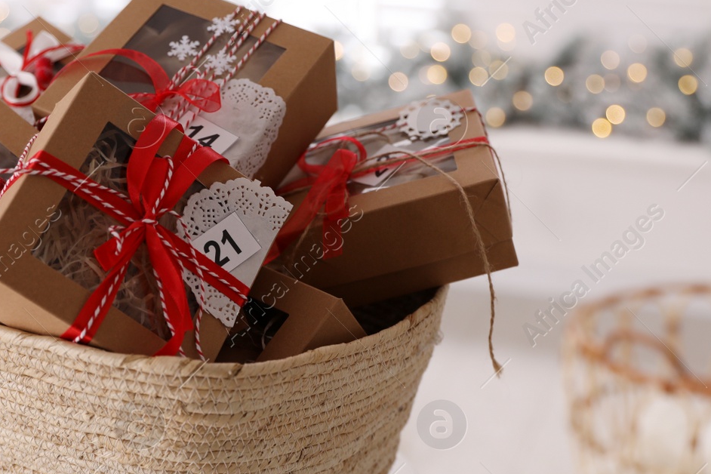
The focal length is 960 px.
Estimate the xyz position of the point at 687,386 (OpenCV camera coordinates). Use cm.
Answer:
(56, 25, 165)

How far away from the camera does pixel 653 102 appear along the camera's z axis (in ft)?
9.26

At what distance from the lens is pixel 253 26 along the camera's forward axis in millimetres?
874

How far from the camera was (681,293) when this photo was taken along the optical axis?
216 centimetres

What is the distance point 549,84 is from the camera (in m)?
2.93

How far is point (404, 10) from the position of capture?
3.05 metres

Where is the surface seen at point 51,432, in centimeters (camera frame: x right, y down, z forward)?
(-22, 14, 67)

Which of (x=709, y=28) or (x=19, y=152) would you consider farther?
(x=709, y=28)

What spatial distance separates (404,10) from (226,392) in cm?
257

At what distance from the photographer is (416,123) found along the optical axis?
919 millimetres

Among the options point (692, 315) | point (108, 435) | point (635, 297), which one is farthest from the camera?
point (692, 315)

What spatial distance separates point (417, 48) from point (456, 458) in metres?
1.32

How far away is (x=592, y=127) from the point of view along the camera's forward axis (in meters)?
2.88

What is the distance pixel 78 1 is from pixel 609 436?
233cm

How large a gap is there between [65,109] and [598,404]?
1.37m

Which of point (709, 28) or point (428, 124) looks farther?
point (709, 28)

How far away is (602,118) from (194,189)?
2.34m

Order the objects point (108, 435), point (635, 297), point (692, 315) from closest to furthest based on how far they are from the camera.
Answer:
point (108, 435) → point (635, 297) → point (692, 315)

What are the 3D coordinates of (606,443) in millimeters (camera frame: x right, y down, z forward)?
(535, 442, 2082)

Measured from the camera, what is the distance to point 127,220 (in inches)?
26.5

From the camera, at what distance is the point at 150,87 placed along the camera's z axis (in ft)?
2.74

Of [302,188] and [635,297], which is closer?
[302,188]

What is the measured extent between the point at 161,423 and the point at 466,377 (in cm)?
194
